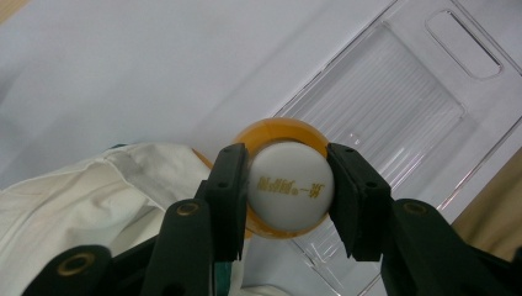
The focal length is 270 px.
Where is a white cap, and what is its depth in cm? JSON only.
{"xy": [291, 178], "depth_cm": 9.1}
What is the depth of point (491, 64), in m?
0.32
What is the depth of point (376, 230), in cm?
7.6
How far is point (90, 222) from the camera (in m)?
0.20
